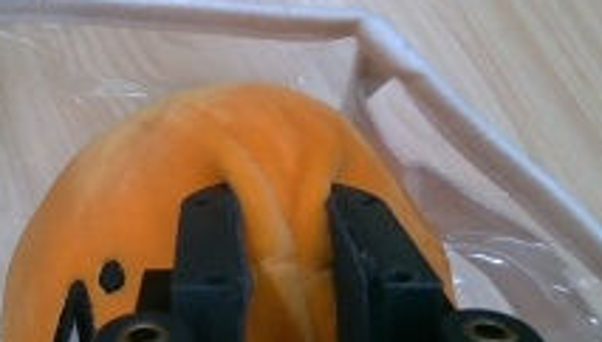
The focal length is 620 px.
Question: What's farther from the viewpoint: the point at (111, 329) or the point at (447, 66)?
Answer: The point at (447, 66).

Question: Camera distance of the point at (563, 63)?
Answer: Roughly 40.2 centimeters.

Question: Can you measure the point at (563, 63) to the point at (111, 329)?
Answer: Roughly 39.0 centimeters.

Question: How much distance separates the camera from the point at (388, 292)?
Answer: Roughly 7.6 centimeters.

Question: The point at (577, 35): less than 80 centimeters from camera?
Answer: Yes.

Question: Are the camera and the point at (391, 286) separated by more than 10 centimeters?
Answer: No.

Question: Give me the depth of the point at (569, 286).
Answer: Roughly 35.7 centimeters.

